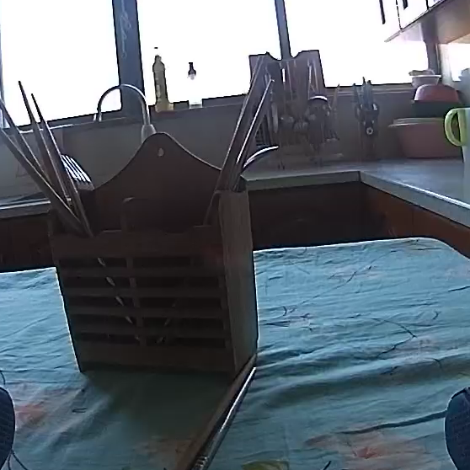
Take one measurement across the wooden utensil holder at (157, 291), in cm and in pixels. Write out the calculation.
True span ~ 18.6 cm
Edge pixels: (143, 143), (160, 368)
Apparent span = sqrt((160 - 143)**2 + (368 - 143)**2) = 226 px
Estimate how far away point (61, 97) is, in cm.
219.0
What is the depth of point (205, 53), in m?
2.11
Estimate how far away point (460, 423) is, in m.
0.10
